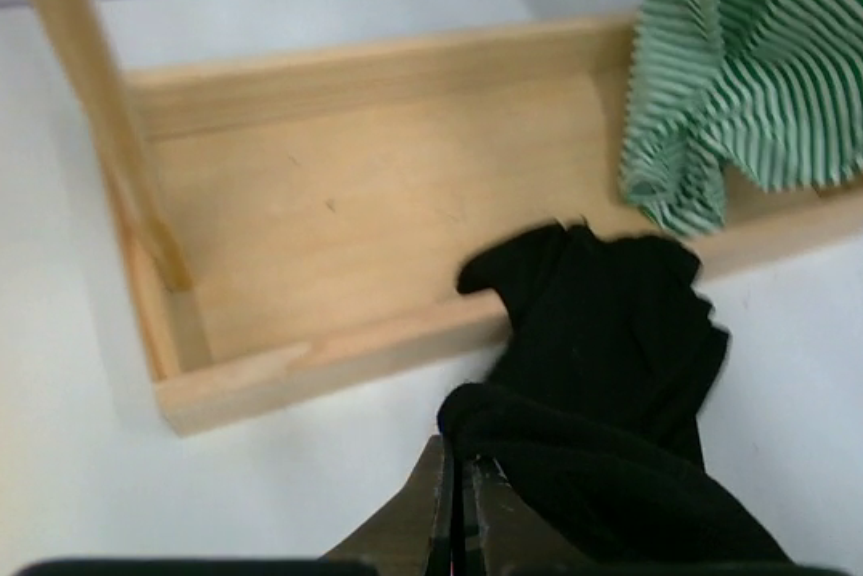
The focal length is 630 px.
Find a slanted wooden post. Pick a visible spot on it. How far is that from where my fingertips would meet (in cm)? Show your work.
Where the fingertips would meet: at (464, 457), depth ~ 14.9 cm
Slanted wooden post: at (114, 129), depth ~ 27.0 cm
Forward = object depth - fingertip depth = 27.0 - 14.9 = 12.1 cm
Right of the fingertips ~ -15.4 cm
Down from the fingertips ~ -12.7 cm
Total distance = sqrt(forward**2 + right**2 + down**2) = sqrt(12.1**2 + (-15.4)**2 + (-12.7)**2) = 23.3 cm
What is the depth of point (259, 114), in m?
0.46
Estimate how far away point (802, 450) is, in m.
0.45
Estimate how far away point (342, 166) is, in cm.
46.4
